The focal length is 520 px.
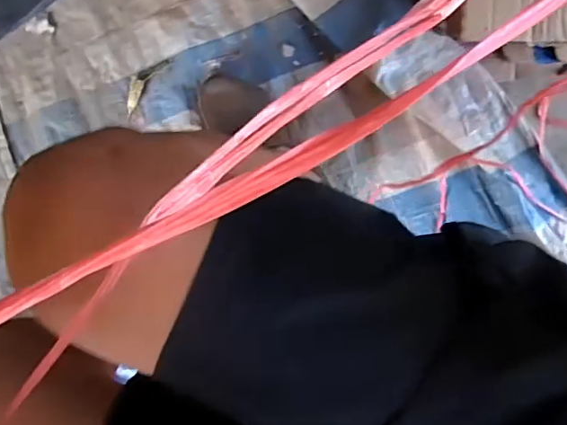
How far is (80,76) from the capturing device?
0.800 m

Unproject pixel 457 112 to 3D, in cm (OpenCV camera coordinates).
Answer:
(22.7, -13.0, 68.2)

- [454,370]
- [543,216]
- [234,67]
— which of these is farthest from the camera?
[234,67]

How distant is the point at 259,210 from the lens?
0.914 ft

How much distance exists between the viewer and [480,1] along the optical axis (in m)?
0.484

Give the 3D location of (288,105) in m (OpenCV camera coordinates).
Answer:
(0.002, -0.037, 0.176)

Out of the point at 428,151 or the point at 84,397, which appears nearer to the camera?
the point at 84,397

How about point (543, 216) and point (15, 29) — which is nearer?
point (543, 216)

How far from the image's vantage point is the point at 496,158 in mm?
672

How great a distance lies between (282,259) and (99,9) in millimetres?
690

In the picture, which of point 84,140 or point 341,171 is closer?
point 84,140

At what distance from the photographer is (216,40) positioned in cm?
76.2

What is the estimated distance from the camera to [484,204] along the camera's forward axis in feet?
2.261

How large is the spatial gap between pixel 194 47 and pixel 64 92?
224mm

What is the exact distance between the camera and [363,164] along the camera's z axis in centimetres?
72.9

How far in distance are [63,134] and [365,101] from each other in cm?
46.7

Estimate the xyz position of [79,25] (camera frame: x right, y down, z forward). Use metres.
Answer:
(-0.326, -0.298, 0.808)

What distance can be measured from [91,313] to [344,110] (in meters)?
0.587

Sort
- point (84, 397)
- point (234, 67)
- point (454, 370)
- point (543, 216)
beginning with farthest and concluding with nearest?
point (234, 67) → point (543, 216) → point (84, 397) → point (454, 370)

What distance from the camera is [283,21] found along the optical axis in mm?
739

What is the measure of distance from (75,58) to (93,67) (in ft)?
0.113

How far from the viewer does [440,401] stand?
253 mm

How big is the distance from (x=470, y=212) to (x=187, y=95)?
43.6 centimetres
